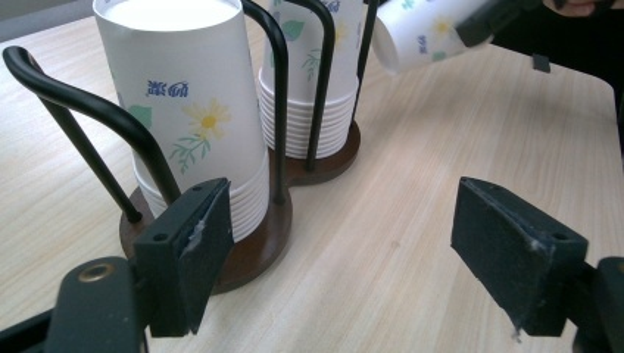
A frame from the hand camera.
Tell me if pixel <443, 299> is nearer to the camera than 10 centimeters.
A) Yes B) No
B)

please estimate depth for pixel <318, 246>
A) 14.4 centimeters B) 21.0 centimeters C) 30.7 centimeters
B)

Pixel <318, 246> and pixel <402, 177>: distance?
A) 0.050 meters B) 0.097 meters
B)

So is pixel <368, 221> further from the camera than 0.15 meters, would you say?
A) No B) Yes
B)

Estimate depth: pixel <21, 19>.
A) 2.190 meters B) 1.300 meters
B)

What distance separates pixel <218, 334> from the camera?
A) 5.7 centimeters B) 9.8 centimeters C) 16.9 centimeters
C)

